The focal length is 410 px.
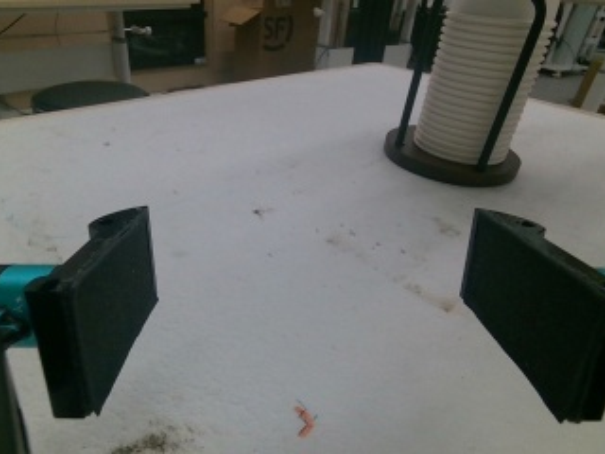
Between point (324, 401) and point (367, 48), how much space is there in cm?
216.4

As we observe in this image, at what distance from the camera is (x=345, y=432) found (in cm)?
13.9

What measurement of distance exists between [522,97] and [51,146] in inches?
13.97

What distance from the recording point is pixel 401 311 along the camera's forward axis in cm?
19.4

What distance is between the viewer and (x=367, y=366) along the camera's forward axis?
0.165 metres

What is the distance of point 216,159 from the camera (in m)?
0.317

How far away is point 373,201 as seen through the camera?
28.4cm

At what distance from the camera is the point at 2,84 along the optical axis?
1581mm

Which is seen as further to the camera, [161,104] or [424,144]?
[161,104]

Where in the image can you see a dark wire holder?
(450, 163)

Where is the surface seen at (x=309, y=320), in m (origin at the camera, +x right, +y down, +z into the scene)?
(0.003, 0.041, 0.182)

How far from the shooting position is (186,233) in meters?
0.228

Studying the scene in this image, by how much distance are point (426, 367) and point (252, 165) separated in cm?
20.0

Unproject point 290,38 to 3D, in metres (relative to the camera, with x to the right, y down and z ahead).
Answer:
(-0.074, -1.073, 2.335)

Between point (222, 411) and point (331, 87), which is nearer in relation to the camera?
point (222, 411)

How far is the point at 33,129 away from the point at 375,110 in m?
0.351

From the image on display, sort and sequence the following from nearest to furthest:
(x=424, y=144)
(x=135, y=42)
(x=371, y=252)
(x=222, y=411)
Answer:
(x=222, y=411) < (x=371, y=252) < (x=424, y=144) < (x=135, y=42)

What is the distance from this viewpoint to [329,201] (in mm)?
277
